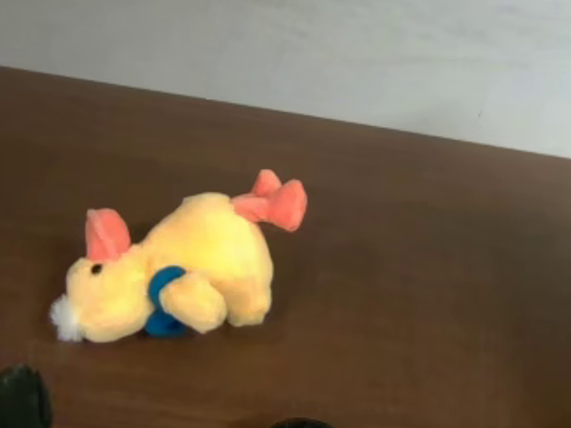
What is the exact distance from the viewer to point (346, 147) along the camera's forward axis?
558 mm

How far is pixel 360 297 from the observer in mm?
373

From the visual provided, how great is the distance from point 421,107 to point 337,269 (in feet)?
0.888

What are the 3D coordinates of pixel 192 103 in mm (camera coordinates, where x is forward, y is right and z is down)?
(604, -97, -117)

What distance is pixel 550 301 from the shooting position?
1.282 feet

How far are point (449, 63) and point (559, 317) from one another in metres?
0.290

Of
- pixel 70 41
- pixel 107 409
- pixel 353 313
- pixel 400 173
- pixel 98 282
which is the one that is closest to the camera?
pixel 107 409

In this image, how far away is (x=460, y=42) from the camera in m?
0.551

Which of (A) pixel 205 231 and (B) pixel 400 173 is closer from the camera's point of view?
(A) pixel 205 231

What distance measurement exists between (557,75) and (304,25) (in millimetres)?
263

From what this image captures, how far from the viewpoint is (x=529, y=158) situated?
1.933 ft

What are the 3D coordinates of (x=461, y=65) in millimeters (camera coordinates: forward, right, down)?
(563, 180, -152)

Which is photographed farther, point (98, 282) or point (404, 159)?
point (404, 159)

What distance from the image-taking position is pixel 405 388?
0.314m

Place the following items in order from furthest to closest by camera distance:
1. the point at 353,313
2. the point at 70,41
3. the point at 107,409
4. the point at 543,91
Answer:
the point at 70,41, the point at 543,91, the point at 353,313, the point at 107,409

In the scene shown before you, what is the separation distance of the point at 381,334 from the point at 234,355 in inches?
3.56

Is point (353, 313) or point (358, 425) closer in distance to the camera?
point (358, 425)

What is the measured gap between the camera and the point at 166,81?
0.615m

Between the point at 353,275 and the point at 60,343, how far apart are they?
188mm

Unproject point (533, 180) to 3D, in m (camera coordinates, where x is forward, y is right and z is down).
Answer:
(0.547, 0.247, -0.033)

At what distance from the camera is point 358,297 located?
0.373 m

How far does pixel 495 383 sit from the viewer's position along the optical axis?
0.324 meters

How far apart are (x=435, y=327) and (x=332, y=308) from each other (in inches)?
2.62
